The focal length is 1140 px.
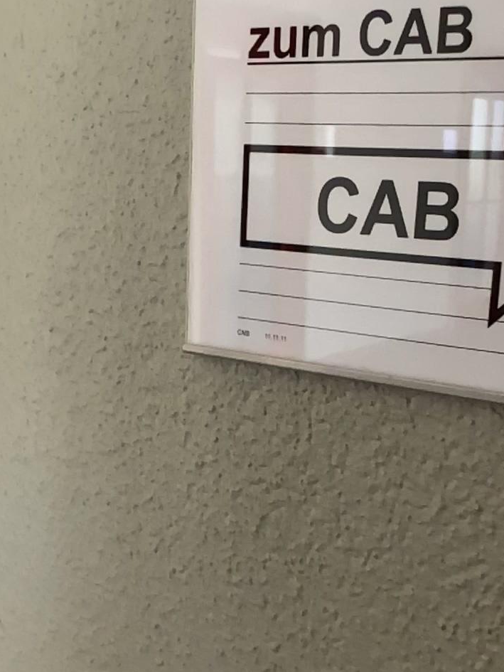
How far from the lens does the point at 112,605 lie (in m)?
0.64

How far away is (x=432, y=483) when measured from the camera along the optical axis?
52 cm

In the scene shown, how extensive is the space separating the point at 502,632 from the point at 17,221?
34 cm

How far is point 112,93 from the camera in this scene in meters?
0.60

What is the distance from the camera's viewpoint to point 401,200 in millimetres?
509

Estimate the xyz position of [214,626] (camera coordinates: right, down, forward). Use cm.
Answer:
(-2, 16, 60)

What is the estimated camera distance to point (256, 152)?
21.7 inches

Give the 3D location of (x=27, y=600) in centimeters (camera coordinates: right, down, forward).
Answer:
(-14, 16, 68)

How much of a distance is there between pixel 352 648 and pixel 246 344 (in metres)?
0.16

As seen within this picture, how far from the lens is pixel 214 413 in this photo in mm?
586

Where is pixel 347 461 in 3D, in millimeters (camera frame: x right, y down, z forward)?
(46, 60, 544)

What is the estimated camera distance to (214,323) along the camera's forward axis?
58 centimetres

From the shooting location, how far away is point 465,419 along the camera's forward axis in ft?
1.66

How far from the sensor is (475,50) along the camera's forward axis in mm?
484
